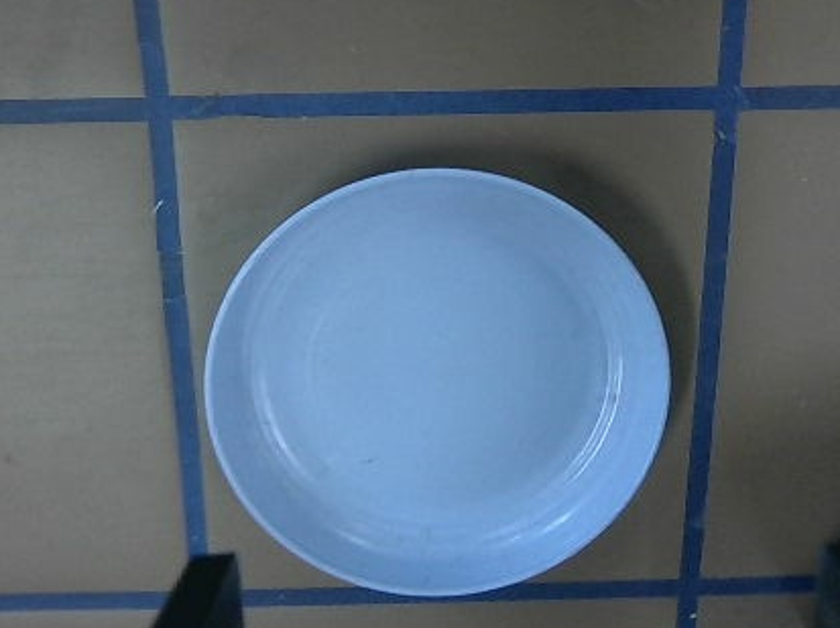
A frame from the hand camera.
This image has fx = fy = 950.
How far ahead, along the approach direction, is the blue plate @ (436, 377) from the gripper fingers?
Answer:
Approximately 26.6 cm.
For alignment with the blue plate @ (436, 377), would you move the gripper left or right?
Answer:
My answer: left.
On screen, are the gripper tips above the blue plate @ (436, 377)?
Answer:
No.
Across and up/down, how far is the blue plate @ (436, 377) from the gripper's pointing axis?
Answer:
Go 2.1 cm to the left and 3.9 cm down.
